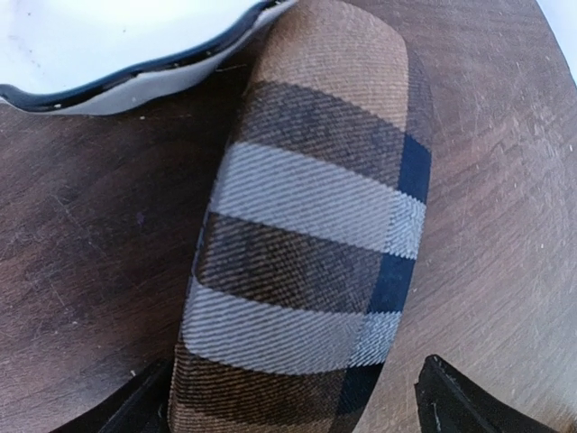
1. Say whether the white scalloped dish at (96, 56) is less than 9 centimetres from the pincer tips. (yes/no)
No.
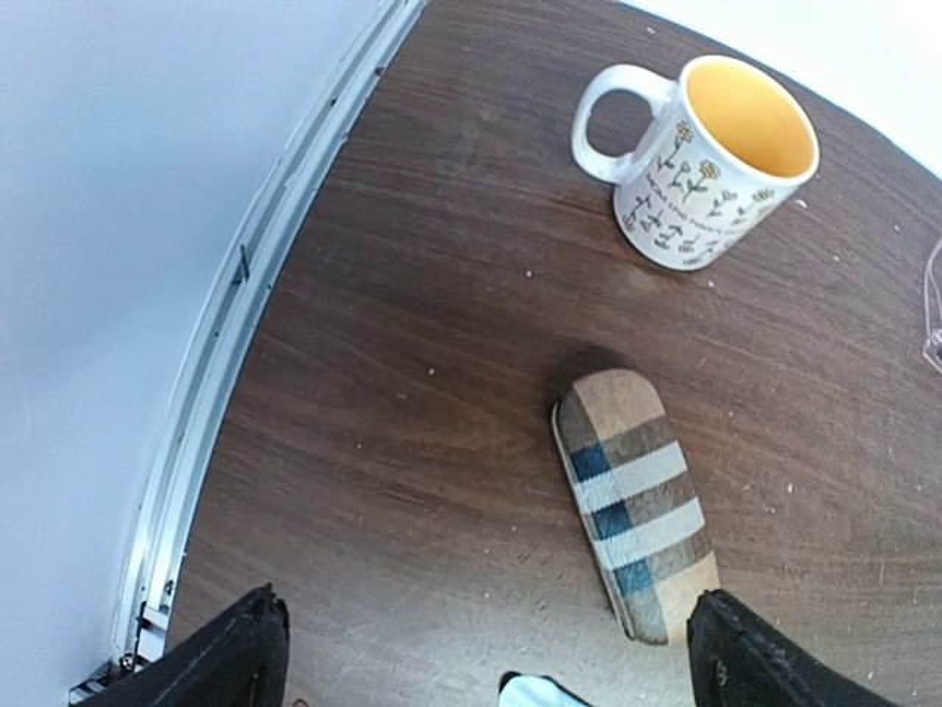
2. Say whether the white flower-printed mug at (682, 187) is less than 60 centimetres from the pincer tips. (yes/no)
Yes.
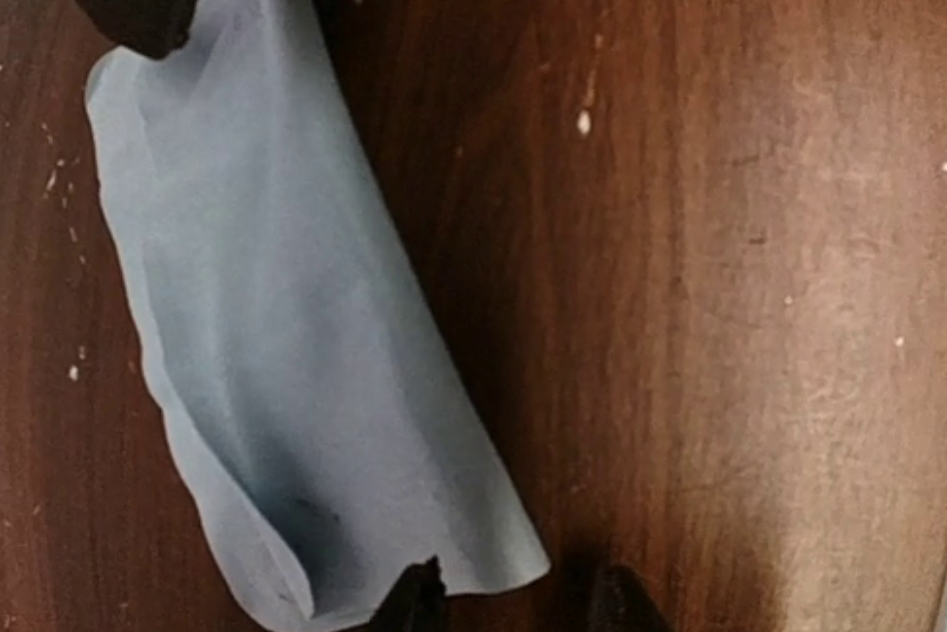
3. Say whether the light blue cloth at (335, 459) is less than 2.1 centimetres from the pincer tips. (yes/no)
No.
